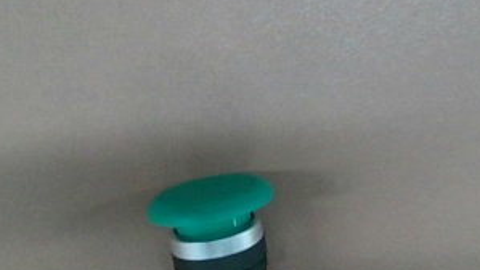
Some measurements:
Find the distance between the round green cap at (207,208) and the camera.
0.192m
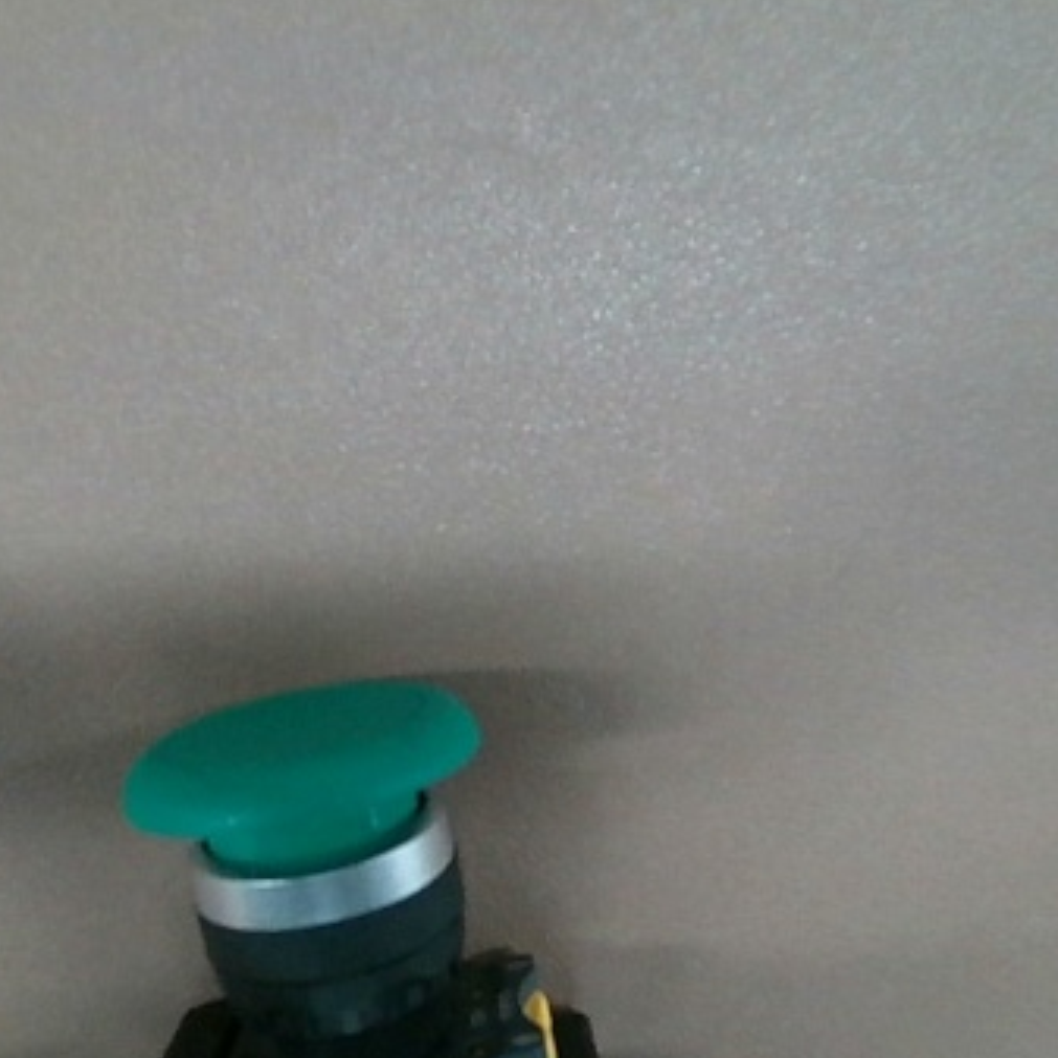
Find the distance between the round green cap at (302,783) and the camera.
0.128m
